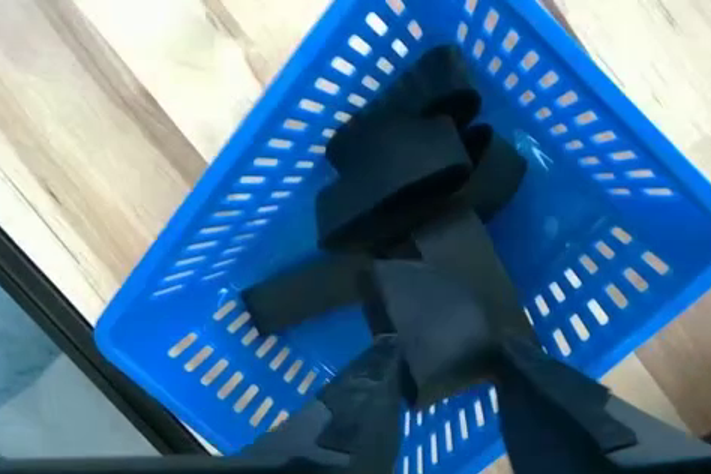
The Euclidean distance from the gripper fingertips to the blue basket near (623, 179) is eight centimetres.
